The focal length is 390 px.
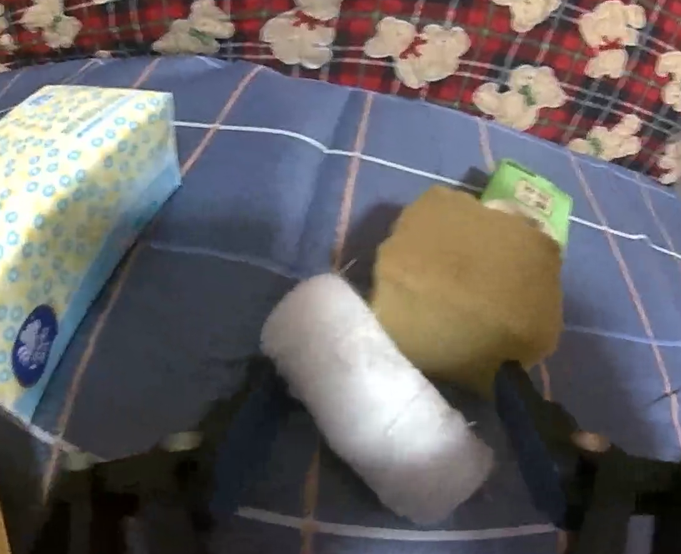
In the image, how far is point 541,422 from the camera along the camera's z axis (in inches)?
2.98

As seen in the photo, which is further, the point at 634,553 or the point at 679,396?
the point at 679,396

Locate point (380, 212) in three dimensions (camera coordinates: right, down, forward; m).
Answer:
(0.020, -0.032, 0.187)

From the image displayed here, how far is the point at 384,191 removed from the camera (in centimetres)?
19.7

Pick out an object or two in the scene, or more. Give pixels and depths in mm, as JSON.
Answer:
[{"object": "white roll", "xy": [373, 397], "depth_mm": 97}, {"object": "blue checked sheet", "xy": [287, 190], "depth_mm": 185}]

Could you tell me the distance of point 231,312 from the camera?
0.457 feet

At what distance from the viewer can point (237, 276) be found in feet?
0.492

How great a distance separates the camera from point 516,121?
0.945ft

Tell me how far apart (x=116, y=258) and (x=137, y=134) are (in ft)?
0.163

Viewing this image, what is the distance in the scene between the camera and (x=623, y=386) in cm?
14.2

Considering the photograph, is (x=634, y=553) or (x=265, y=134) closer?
(x=634, y=553)

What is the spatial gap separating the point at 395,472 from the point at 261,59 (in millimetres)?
297

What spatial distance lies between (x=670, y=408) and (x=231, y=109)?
31.0 cm

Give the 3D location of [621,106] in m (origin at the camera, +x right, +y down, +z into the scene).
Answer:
(0.246, -0.154, 0.248)

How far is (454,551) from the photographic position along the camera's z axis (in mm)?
95

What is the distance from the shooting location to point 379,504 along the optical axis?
0.103 metres

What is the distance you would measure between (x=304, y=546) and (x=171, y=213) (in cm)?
14.5

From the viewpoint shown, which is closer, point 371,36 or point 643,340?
point 643,340
